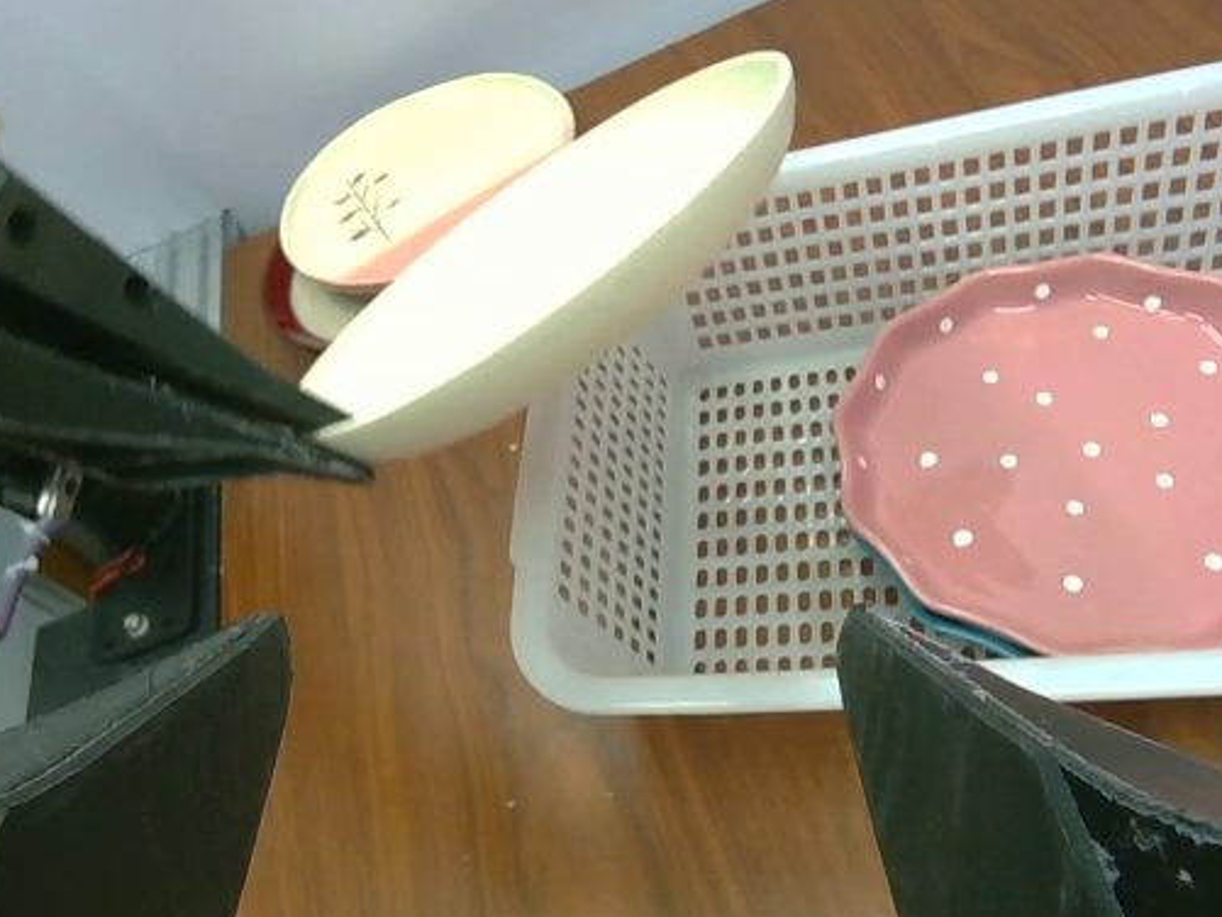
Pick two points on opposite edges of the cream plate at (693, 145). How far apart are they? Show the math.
Physical span ≈ 15.9 cm
Opposite edges: (322, 439), (793, 96)
Span in the image = √((793 − 322)² + (439 − 96)²) = 583 px
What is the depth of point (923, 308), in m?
0.438
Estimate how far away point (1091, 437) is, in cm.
39.5
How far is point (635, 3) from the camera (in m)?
0.711
